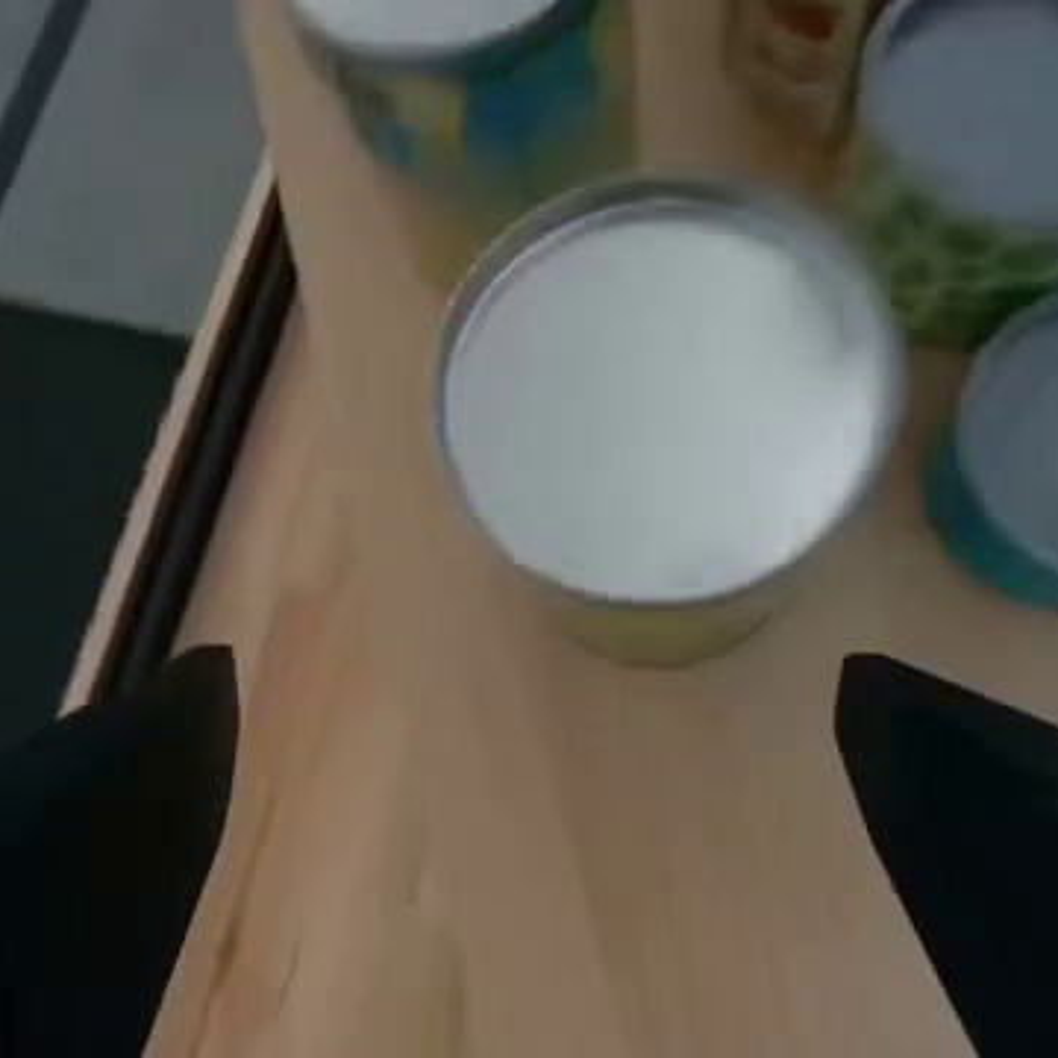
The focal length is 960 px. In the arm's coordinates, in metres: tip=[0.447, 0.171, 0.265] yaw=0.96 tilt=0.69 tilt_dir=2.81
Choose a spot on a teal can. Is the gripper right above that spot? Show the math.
Teal can: at (483, 83)
Where the gripper would land: (634, 775)
Offset right in the image ≈ -0.014 m
Offset up in the image ≈ 0.115 m
Image right, in the arm's axes = (cos(yaw), sin(yaw)) = (cos(0.96), sin(0.96)) = (0.574, 0.819)
Image up, in the arm's axes = (-sin(yaw), cos(yaw)) = (-0.819, 0.574)
Move = offset right · image right + offset up · image up = -0.014 · (0.574, 0.819) + 0.115 · (-0.819, 0.574) = (-0.102, 0.055) m
Goal = tip + move = (0.447, 0.171) + (-0.102, 0.055) = (0.345, 0.226) m
Length of the move = √((-0.102)² + 0.055²) = 0.116 m
Lined up (within 0.02 m)? 0.116 ≥ 0.02, so no
